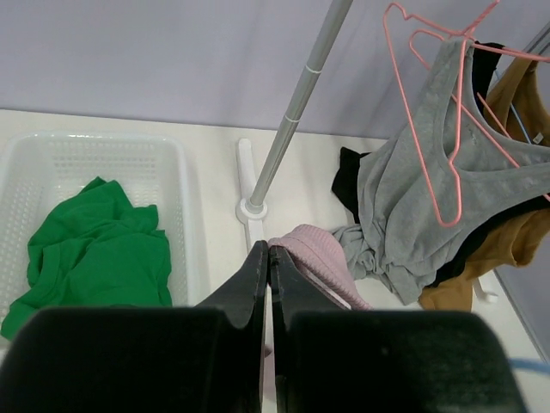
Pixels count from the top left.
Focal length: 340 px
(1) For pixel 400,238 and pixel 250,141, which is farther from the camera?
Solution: It's pixel 250,141.
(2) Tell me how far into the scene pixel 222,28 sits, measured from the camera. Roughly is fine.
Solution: Pixel 222,28 sits about 601 millimetres away.
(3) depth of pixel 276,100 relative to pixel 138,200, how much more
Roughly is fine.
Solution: Roughly 141 millimetres.
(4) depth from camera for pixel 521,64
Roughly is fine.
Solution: 570 millimetres.
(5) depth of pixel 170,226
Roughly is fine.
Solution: I'd say 569 millimetres.
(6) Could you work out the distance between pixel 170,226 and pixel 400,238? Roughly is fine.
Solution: Just about 417 millimetres.
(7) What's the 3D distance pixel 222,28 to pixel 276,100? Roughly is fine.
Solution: Best guess: 201 millimetres.
